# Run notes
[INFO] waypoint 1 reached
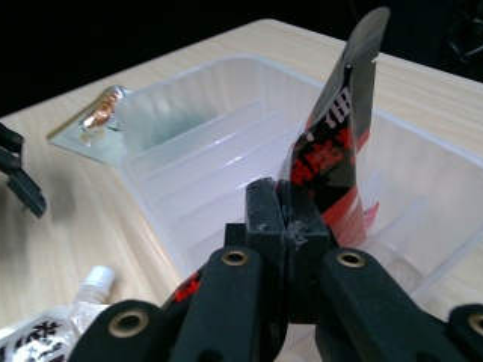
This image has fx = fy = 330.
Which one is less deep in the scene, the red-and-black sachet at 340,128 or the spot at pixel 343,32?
the red-and-black sachet at 340,128
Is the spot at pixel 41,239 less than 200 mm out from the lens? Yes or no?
no
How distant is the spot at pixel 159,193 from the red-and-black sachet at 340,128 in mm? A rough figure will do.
165 mm
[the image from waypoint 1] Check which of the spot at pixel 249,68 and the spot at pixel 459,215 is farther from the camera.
the spot at pixel 249,68
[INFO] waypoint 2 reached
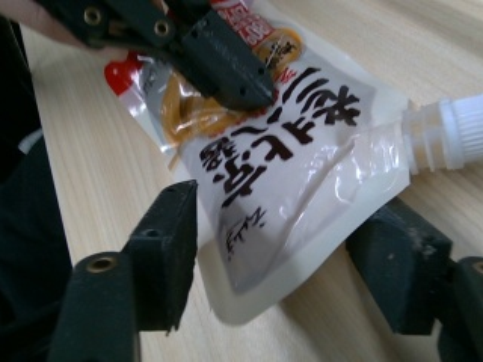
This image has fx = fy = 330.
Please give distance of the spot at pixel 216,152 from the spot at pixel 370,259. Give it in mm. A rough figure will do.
67 mm
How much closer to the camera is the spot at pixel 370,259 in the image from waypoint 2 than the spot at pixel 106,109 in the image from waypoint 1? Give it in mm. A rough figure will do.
325 mm
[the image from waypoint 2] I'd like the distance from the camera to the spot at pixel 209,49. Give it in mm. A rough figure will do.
120 mm
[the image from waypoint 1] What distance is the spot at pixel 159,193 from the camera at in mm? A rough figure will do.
233 mm
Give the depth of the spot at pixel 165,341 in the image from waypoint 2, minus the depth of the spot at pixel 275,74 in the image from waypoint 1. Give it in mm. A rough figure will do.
-138 mm
